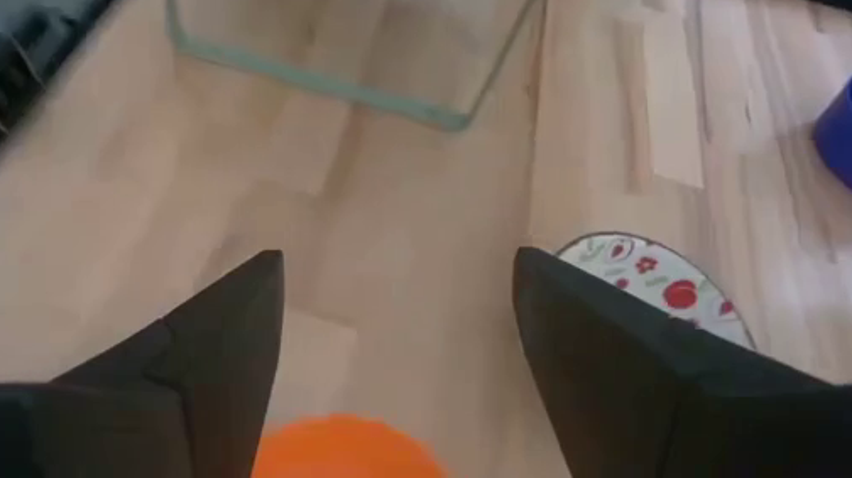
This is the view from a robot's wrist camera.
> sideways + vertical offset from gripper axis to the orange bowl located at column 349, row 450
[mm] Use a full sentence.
In the tool frame, pointing the fingers straight at the orange bowl located at column 349, row 450 calls for a shift of 12 mm to the left and 150 mm down.
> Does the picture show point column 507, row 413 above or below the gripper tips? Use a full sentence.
Point column 507, row 413 appears below the gripper tips in the picture.
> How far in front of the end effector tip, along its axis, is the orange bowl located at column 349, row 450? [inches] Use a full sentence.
The orange bowl located at column 349, row 450 lies ahead of the gripper tips, along the gripper axis, by 3.8 in.
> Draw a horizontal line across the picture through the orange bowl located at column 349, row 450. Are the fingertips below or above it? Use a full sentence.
The fingertips appear above the orange bowl located at column 349, row 450 in the picture.
